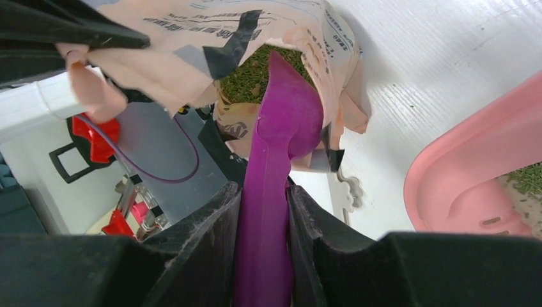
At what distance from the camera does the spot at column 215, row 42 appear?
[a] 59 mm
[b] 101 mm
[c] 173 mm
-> c
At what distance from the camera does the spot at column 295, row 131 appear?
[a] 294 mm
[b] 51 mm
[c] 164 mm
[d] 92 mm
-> c
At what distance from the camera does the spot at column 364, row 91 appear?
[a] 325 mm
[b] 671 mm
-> a
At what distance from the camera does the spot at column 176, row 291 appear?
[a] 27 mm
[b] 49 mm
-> b
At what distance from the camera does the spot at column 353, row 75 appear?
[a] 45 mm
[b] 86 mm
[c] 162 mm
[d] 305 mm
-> d
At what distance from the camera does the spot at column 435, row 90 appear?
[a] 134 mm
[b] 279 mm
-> b
